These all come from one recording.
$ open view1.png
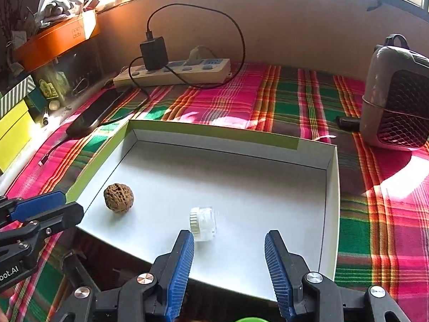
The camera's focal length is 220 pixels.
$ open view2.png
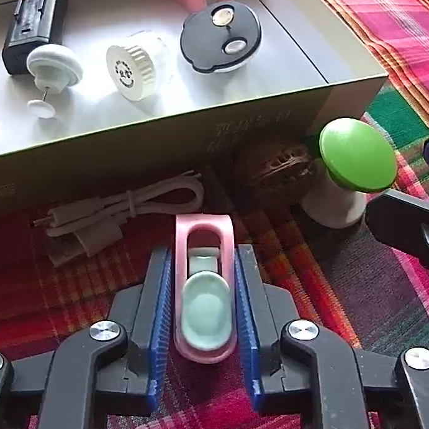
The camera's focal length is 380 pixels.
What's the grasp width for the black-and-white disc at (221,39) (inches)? 1.6 inches.
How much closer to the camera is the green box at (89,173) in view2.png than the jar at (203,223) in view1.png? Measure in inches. 1.3 inches.
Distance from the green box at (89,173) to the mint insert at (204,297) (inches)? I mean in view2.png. 2.2 inches.
